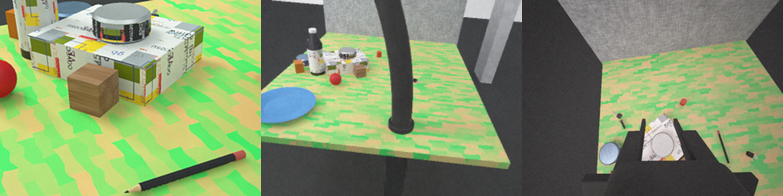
What distance separates the pencil at (723,148) from the camera? No need to be exact. Don't use digits.
Answer: Eighteen inches
What depth would a depth sensor at the camera report for the key at (617,115)? No need to be exact. Don't use digits.
Answer: Twenty-one inches
So how far away from us is the bolt at (622,123) in this picture? No need to be exact. Don't use digits.
Answer: Twenty inches
Please report the distance between the lens and the spot at pixel (524,112). No need to be exact. Don't use digits.
Answer: Fifty inches
distance camera the spot at pixel (697,64)
No need to be exact. Don't use digits.
Answer: Twenty-five inches
What's the depth to the plug at (751,155)? No need to be exact. Don't use digits.
Answer: Seventeen inches
please estimate depth for the spot at pixel (594,93)
No need to be exact. Don't use digits.
Answer: Fifty-two inches
So how much further back is the cylinder at (683,102) than the can at (662,145), then? No need to be exact. Don't use digits.
Answer: Five inches
